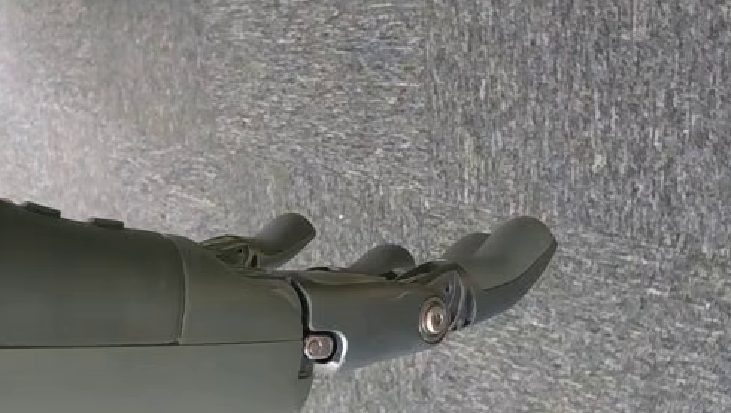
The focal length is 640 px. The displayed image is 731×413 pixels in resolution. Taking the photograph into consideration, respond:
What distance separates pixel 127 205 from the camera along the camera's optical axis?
4.582 ft

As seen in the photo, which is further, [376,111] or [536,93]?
[376,111]

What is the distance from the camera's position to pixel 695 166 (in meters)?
0.526

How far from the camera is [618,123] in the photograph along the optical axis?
56.3cm

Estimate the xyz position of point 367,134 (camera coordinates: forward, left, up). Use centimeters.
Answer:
(79.8, -0.3, 8.9)

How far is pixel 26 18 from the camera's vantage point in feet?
5.192

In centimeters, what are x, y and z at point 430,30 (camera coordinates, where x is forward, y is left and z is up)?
(68.9, -7.0, 19.0)

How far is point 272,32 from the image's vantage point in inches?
34.85

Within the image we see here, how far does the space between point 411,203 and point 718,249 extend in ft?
1.124

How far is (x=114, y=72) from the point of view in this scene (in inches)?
50.71

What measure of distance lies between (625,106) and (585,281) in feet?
0.579

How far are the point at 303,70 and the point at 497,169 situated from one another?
0.322 m

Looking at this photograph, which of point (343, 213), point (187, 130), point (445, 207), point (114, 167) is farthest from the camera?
point (114, 167)

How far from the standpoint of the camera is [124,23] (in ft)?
3.934

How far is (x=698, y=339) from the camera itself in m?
0.560

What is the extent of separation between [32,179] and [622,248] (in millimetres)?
1749

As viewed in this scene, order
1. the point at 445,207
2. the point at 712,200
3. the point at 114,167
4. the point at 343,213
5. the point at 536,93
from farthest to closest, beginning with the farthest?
the point at 114,167
the point at 343,213
the point at 445,207
the point at 536,93
the point at 712,200

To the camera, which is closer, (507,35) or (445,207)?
(507,35)

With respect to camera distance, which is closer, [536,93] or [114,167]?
[536,93]

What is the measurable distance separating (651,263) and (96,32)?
1162 mm

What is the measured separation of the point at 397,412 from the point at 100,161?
0.930m

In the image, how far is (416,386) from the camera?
845 mm

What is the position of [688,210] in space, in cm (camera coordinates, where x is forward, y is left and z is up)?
(53.9, -27.3, -0.4)
